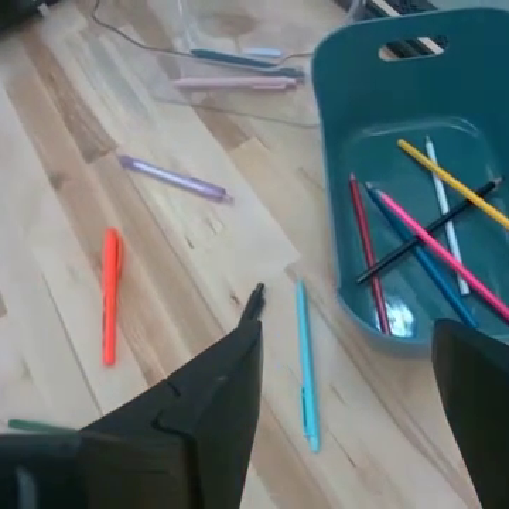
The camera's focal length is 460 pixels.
From the viewpoint of someone looking out from the camera, is the yellow pen near (405, 146) on their right or left? right
Sliding a ruler held flat across the picture from its bottom edge upward, which of the yellow pen near (405, 146) or the orange pencil near (112, 262) does the ruler reach first? the orange pencil
Could the gripper sweep through the whole left half of the photo and hit the yellow pen near (405, 146)? no
Would lifting the black pencil near (385, 262) straight up in the picture leave it on the left side of the image? no
If you listed the objects in the order a Hebrew reader scans a line, which comes first, the black pencil near (385, 262) or the orange pencil near (112, 262)? the black pencil
